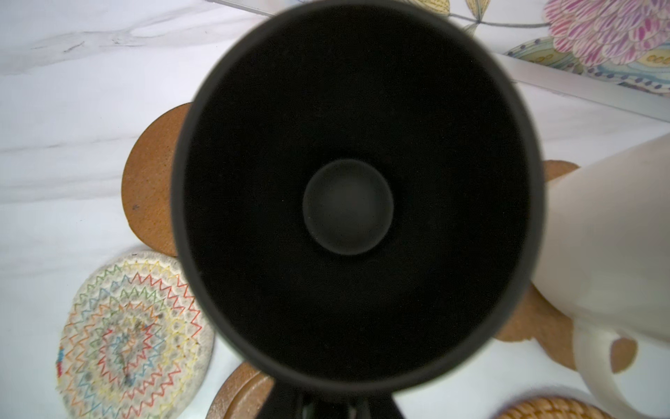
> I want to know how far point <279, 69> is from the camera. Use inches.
Point <279, 69> sits about 2.8 inches away.
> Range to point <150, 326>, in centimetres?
15.1 centimetres, roughly.
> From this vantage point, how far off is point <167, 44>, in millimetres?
Its depth is about 212 millimetres.
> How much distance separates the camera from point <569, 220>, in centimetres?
It's roughly 11.5 centimetres from the lens.
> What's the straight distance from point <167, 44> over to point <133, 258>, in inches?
~6.9 inches
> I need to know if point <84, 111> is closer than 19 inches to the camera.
Yes.
